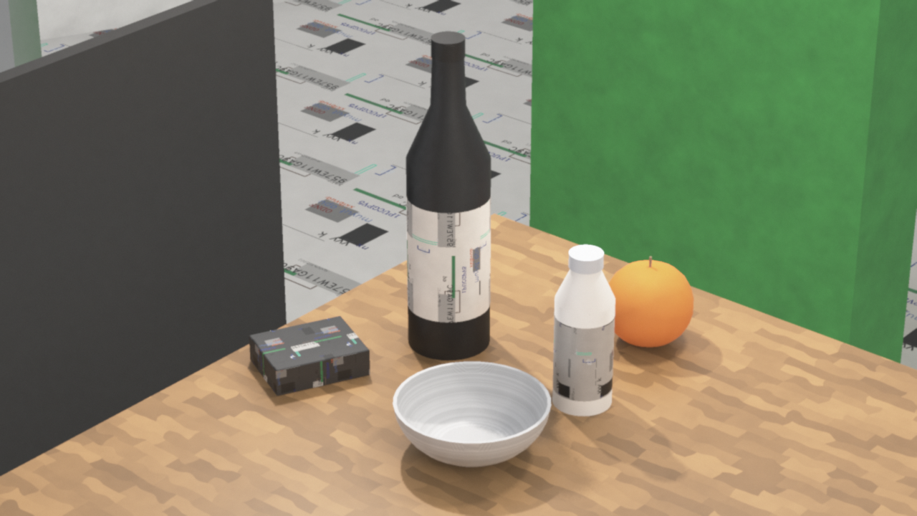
1. What depth would a depth sensor at the camera report for the bottle at (448, 217)?
Options: 2.0m | 1.1m
2.0m
2. Find the distance between the bowl at (471, 412) and the camera.
Options: 3.7m | 1.9m | 6.9m
1.9m
3. Of the box at (309, 355) and the surface at (5, 51), which has the smaller depth?
Options: the surface at (5, 51) | the box at (309, 355)
the box at (309, 355)
4. Estimate the distance that separates the surface at (741, 306) and the box at (309, 355).
Options: 0.2m | 0.4m | 0.8m
0.4m
5. depth of the surface at (741, 306)
Options: 2.1m | 1.4m
2.1m
6. Estimate depth: the surface at (559, 266).
Options: 2.2m | 8.6m | 4.3m | 1.1m
2.2m
